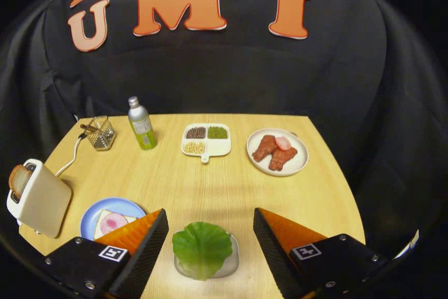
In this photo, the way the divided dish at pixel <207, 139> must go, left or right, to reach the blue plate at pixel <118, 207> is left.
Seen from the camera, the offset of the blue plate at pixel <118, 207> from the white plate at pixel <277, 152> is 43 cm left, 15 cm down and 13 cm back.
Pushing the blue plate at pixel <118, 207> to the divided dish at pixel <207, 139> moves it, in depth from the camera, farther
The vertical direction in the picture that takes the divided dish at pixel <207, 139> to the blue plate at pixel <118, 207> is down.
